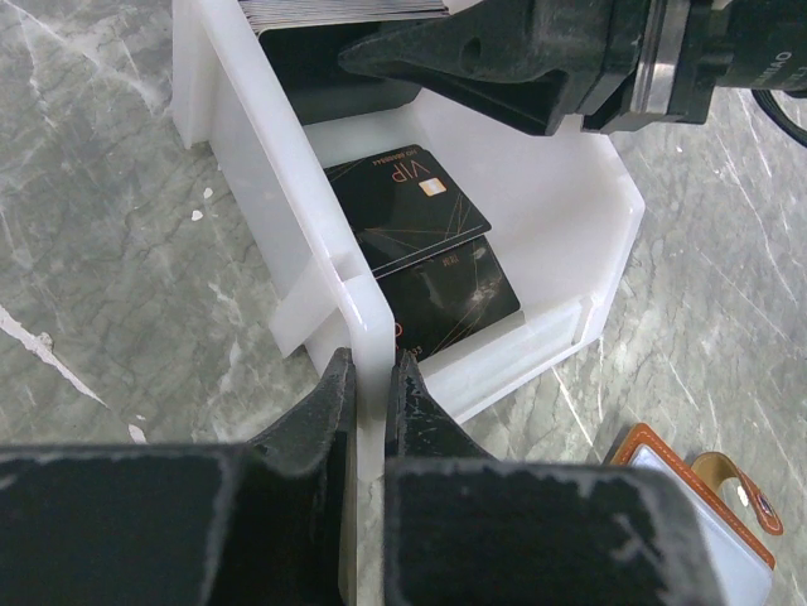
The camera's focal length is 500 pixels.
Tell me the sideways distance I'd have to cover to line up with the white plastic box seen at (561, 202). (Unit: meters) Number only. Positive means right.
0.062

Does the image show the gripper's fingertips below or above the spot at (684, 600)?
Above

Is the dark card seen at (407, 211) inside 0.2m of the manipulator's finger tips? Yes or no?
Yes

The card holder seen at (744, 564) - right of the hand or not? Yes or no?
Yes

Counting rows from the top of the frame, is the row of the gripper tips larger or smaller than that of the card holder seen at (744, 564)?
Smaller

